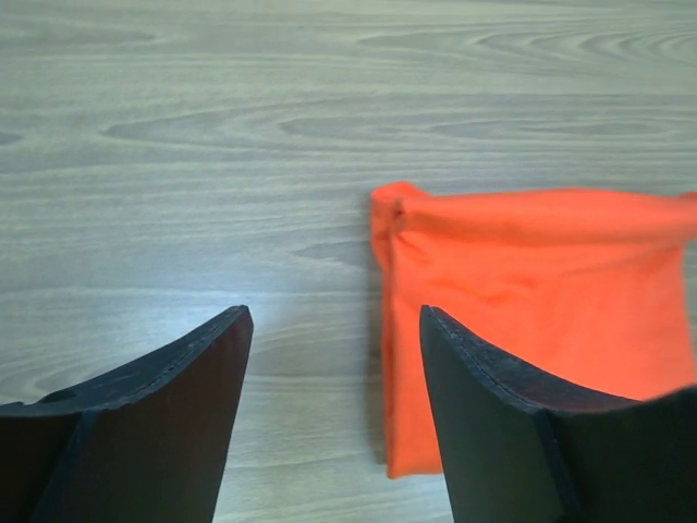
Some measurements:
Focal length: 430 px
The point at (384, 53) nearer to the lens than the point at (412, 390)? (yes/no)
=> no
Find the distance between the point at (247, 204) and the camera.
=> 29.8 cm
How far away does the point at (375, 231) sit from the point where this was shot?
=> 29.7 cm
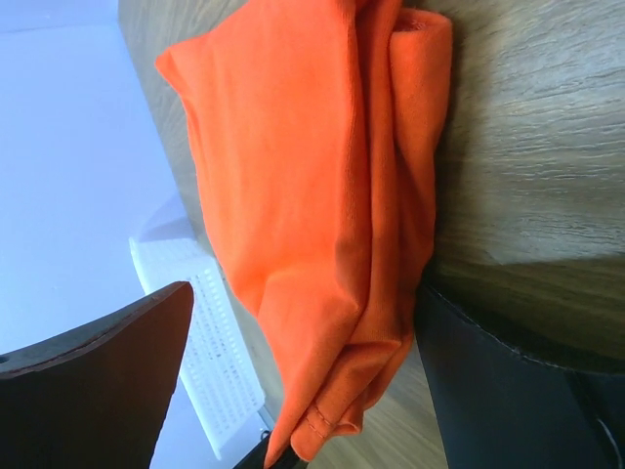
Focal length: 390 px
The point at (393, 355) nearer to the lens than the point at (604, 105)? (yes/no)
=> no
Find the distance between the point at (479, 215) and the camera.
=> 10.8 cm
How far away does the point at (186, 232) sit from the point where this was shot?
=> 74.1 cm
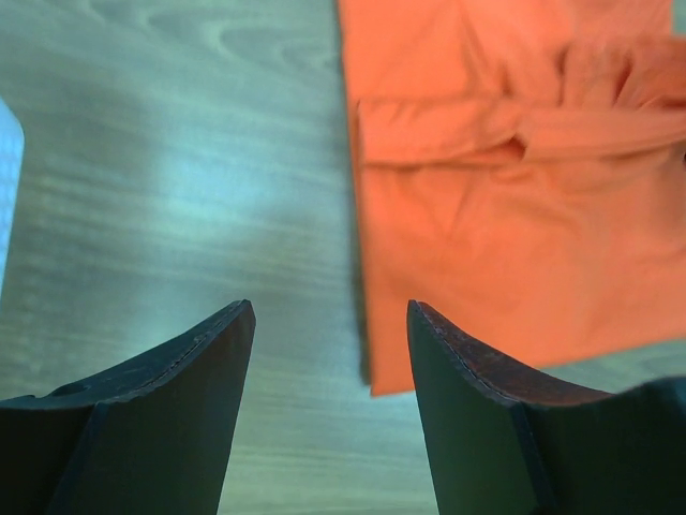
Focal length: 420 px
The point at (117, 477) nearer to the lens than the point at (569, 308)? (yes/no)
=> yes
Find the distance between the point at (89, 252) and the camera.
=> 21.9 cm
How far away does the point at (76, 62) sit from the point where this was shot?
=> 20.9 cm
